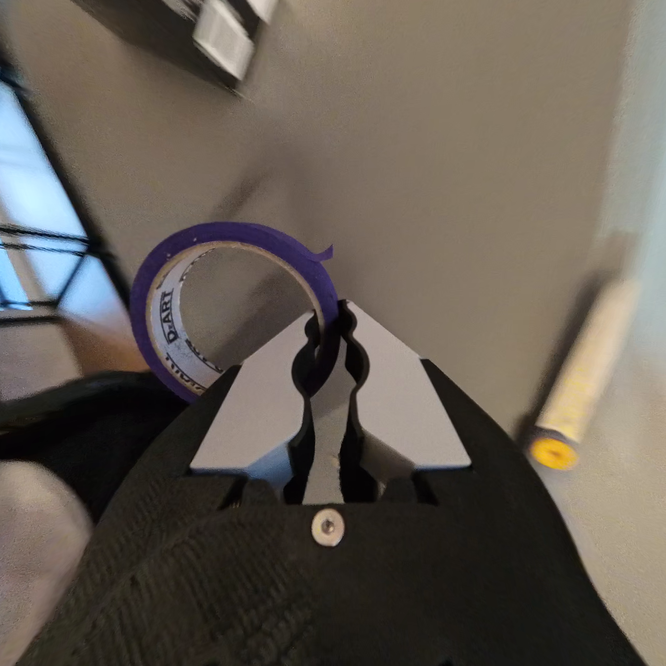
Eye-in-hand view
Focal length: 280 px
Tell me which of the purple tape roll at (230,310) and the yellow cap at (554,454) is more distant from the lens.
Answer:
The purple tape roll
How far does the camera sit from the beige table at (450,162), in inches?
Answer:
6.6 inches
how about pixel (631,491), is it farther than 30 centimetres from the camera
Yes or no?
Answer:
No
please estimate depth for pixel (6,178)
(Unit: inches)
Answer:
70.8 inches
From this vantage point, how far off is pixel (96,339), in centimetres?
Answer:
165.2 centimetres
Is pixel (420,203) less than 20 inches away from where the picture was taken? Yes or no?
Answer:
Yes
